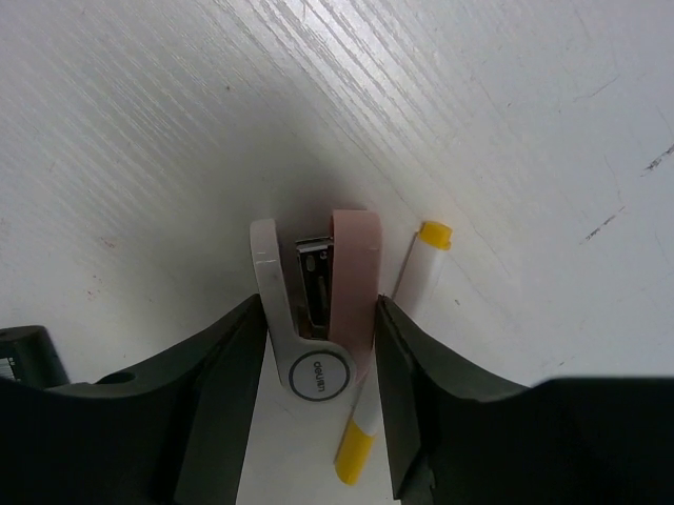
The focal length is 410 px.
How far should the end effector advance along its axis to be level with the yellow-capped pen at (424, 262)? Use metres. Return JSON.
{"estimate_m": 0.013}
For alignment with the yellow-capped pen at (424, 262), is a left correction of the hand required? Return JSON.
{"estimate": false}
